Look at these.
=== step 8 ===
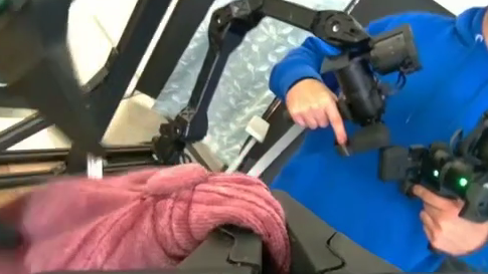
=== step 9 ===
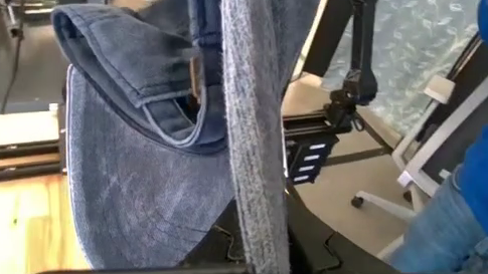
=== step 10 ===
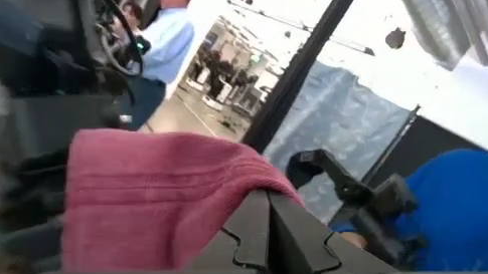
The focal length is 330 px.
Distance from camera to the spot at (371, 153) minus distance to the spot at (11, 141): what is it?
around 2.22 m
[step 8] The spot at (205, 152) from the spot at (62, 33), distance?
around 2.59 m
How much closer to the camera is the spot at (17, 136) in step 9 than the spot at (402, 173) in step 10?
1.57 m
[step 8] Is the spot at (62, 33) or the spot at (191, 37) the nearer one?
the spot at (62, 33)
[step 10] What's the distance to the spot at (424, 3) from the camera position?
around 3.22 m
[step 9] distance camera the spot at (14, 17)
around 2.13 m
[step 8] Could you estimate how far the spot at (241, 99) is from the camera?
around 2.52 m
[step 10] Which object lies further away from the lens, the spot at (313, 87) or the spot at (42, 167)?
the spot at (313, 87)
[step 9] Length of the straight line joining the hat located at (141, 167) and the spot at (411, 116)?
around 2.54 m
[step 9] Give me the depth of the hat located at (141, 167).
around 0.16 m
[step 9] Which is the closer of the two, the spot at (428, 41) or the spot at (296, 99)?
the spot at (428, 41)
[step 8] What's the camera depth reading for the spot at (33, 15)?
around 0.14 m
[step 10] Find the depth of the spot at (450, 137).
around 2.11 m
